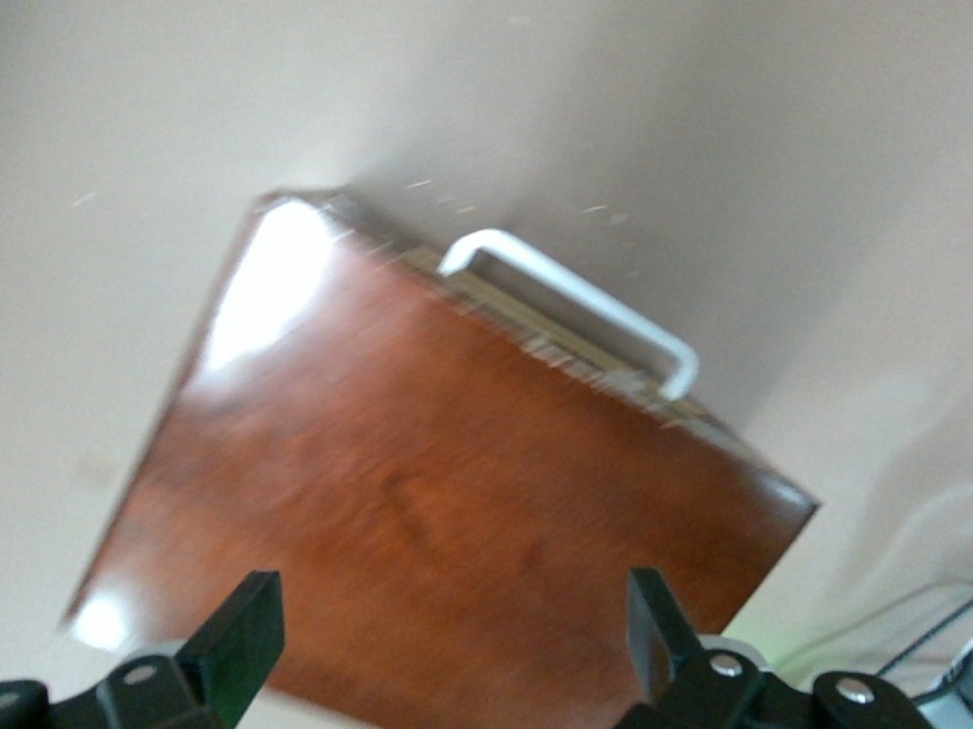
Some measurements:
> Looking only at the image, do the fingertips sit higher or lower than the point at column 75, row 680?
The fingertips are higher in the image.
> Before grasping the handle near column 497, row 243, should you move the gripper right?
Yes
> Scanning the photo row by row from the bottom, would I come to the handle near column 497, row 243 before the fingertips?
No.
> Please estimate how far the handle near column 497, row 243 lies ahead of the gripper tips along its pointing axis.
Around 7.3 in forward.
